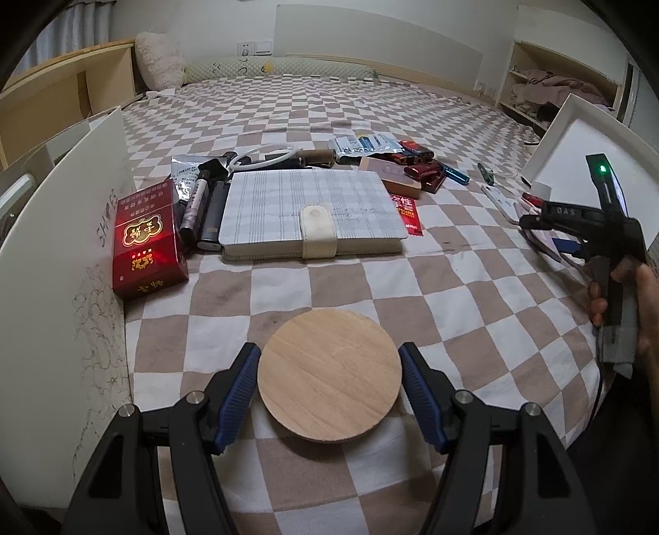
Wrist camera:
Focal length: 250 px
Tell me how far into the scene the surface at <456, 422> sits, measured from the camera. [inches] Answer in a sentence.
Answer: From the viewpoint of this photo, the surface at <456, 422> is 2.4 in away.
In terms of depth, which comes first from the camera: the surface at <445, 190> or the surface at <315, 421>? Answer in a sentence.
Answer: Comparing the surface at <445, 190> with the surface at <315, 421>, the nearer to the camera is the surface at <315, 421>.
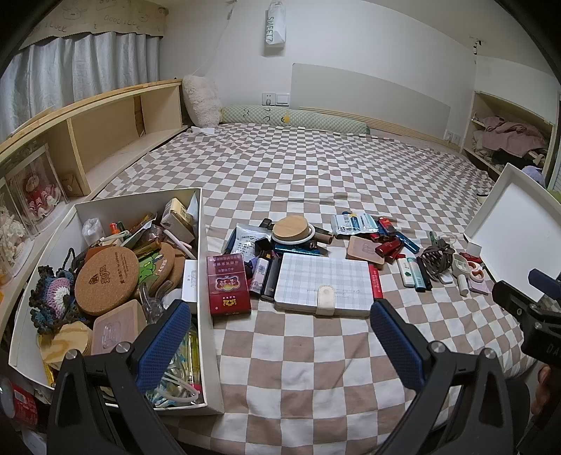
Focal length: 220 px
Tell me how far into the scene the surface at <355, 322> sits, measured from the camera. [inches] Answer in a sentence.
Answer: From the viewpoint of this photo, the surface at <355, 322> is 10.9 in away.
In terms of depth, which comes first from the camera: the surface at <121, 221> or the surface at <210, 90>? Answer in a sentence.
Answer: Comparing the surface at <121, 221> with the surface at <210, 90>, the nearer to the camera is the surface at <121, 221>.
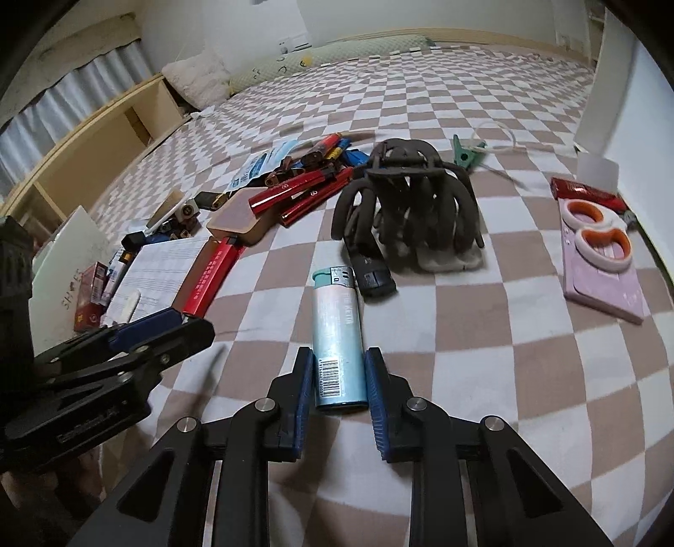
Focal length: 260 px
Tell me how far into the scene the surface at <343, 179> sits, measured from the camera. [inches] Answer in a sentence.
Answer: From the viewpoint of this photo, the surface at <343, 179> is 8.3 in away.
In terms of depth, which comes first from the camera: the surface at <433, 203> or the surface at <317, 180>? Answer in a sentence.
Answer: Comparing the surface at <433, 203> with the surface at <317, 180>, the nearer to the camera is the surface at <433, 203>.
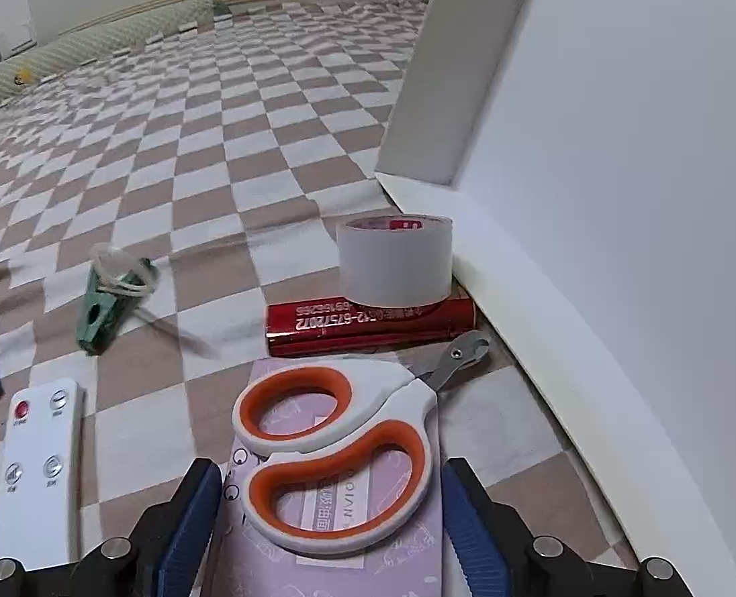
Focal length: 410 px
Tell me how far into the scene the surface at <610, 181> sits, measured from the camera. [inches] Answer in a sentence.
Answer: From the viewpoint of this photo, the surface at <610, 181> is 6.1 in away.
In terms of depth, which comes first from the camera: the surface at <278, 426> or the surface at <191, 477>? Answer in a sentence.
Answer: Comparing the surface at <278, 426> with the surface at <191, 477>, the nearer to the camera is the surface at <191, 477>.
